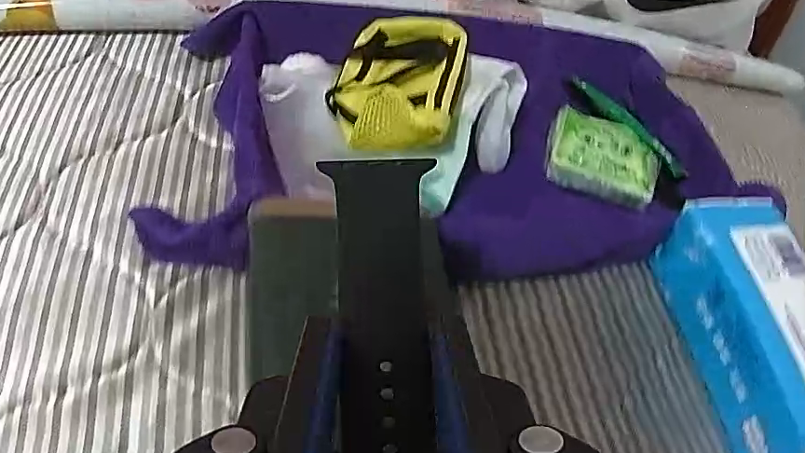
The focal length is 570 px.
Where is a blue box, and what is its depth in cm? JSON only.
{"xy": [765, 333], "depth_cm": 23.3}
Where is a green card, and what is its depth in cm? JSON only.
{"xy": [601, 158], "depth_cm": 34.3}
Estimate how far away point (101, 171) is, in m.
0.301
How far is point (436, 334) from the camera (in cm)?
11.5
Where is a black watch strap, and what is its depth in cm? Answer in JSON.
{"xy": [382, 285], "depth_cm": 13.2}
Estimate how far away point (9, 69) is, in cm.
34.1
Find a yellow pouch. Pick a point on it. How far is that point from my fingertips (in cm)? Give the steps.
Where the fingertips would meet: at (382, 336), depth ≈ 13.1 cm
Yellow pouch: at (402, 90), depth ≈ 31.5 cm
Forward = object depth - fingertip depth = 31.5 - 13.1 = 18.4 cm
Right of the fingertips ≈ 1.0 cm
Down from the fingertips ≈ -8.8 cm
Straight-line distance = √(forward² + right² + down²) = √(18.4² + 1.0² + (-8.8)²) = 20.4 cm
